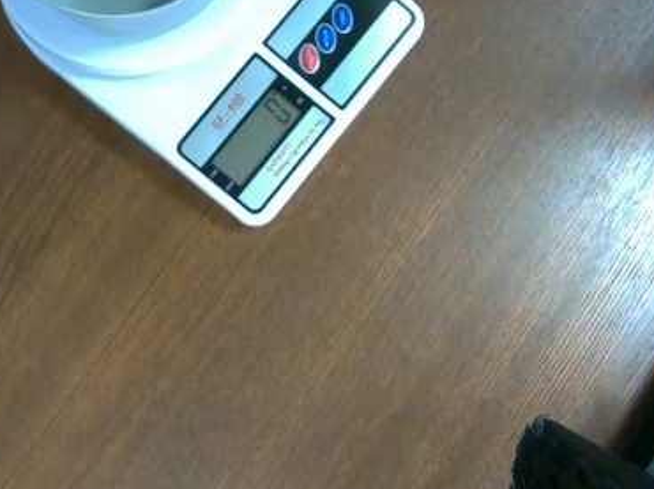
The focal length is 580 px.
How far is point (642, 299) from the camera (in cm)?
31.3
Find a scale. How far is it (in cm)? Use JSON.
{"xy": [269, 67], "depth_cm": 30.4}
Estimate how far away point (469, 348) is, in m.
0.310
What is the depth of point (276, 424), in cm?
30.5
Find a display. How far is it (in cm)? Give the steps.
Location: (274, 117)
Edge pixels: (227, 174), (287, 100)
Span in the image = √((287 − 227)² + (174 − 100)²) = 95 px
True span ≈ 5.1 cm
Distance = focal length × true span ÷ span in the image = 580 × 5.1 ÷ 95 = 31.1 cm
